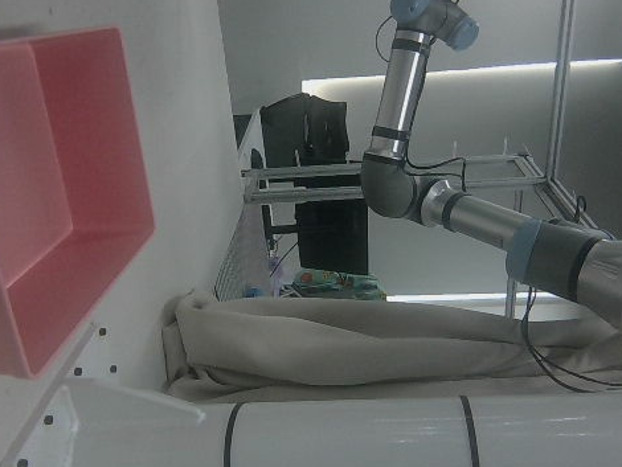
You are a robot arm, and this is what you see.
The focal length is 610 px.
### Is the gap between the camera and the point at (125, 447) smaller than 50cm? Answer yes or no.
No

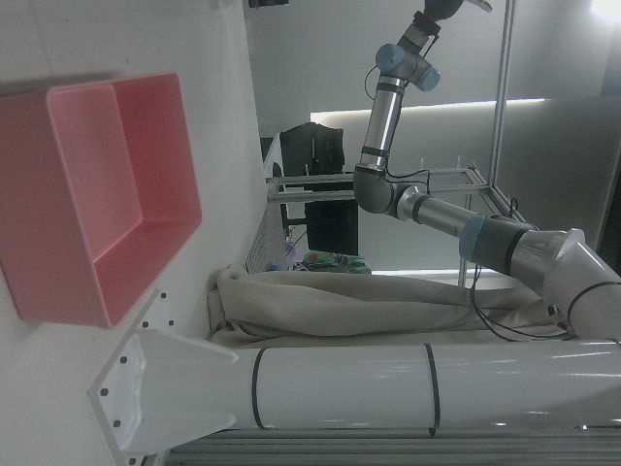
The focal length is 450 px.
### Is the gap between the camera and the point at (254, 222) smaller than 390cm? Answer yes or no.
Yes

